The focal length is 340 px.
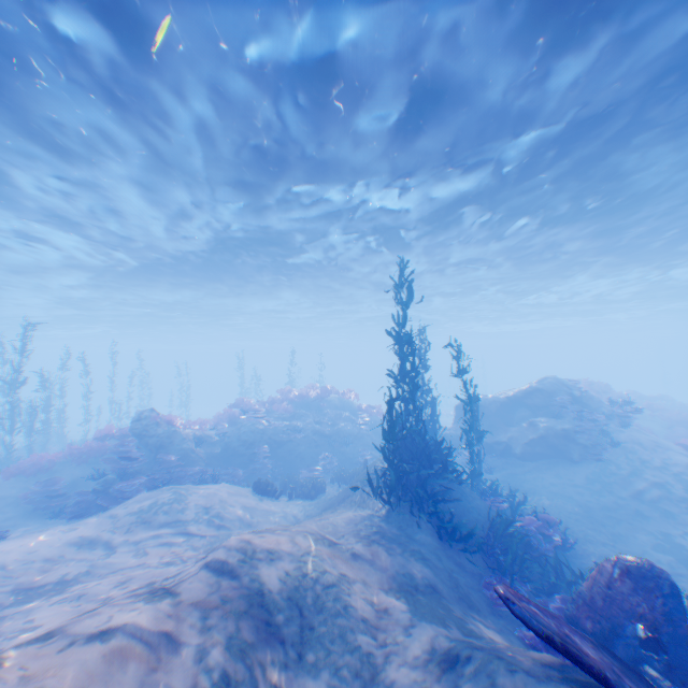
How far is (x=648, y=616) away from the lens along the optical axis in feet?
16.1

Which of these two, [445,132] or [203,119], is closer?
[203,119]

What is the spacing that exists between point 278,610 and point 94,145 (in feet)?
46.0

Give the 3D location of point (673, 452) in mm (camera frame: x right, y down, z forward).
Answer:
(14285, 4684, 14914)

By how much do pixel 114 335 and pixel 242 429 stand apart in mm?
50445

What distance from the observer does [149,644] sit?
3312 millimetres

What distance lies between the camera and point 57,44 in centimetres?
783

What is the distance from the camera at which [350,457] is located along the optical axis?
1939 cm

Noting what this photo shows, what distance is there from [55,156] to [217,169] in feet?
17.2

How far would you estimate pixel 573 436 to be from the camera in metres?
15.7

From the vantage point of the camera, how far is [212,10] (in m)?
7.19

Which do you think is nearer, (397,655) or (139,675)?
(139,675)

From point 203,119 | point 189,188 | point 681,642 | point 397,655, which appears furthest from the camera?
point 189,188

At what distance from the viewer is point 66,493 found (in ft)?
44.4

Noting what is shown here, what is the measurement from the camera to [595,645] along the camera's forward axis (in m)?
4.38

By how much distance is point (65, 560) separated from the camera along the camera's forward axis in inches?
325

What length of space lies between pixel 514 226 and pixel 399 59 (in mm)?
12369

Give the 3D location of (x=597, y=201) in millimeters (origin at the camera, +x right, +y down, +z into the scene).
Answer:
(11562, -6505, 15711)

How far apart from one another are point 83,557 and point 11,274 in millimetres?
25077

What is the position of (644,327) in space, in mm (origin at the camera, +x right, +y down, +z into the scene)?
(54617, -3029, 62531)

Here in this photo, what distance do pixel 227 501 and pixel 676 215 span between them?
80.1ft

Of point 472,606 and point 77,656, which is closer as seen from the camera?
point 77,656

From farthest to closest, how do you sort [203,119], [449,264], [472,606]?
[449,264] > [203,119] > [472,606]
